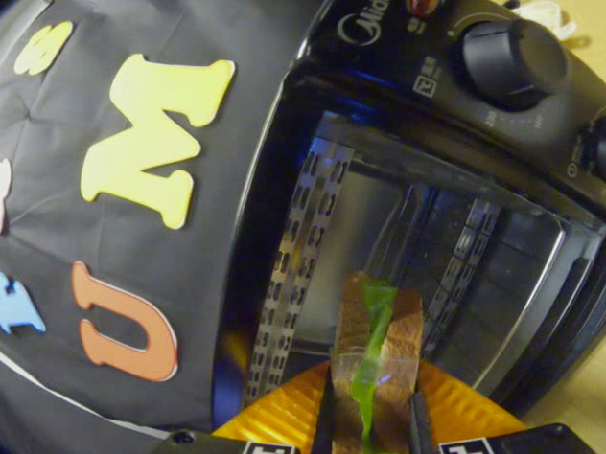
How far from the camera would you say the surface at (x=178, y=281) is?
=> 56.5 cm
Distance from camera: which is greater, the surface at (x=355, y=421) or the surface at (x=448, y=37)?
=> The surface at (x=355, y=421)
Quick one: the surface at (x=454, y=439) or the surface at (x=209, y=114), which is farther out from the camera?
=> The surface at (x=209, y=114)
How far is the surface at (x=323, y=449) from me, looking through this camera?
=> 6.2 cm
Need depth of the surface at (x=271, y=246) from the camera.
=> 9.5 cm
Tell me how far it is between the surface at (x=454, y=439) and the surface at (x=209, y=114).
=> 56.8 cm
